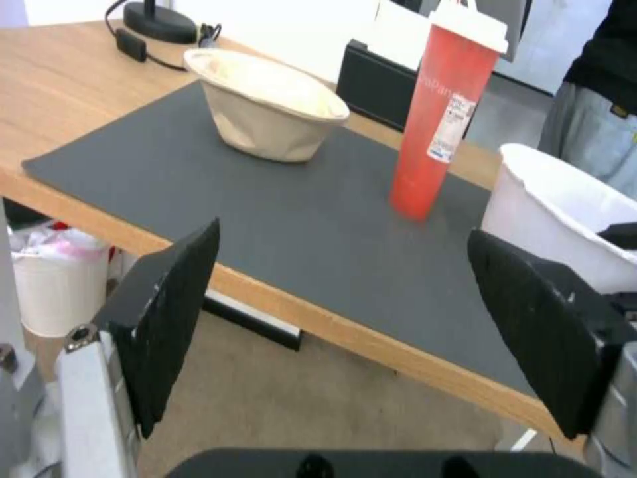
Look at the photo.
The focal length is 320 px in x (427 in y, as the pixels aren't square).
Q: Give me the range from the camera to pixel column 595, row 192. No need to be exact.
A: Approximately 18 inches
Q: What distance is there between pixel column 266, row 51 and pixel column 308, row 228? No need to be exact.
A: Approximately 25 inches
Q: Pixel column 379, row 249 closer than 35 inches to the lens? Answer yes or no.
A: Yes
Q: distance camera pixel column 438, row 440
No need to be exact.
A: Approximately 46 inches
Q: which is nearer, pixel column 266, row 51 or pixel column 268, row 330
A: Pixel column 266, row 51
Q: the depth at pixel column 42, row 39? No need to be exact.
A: Approximately 18 inches
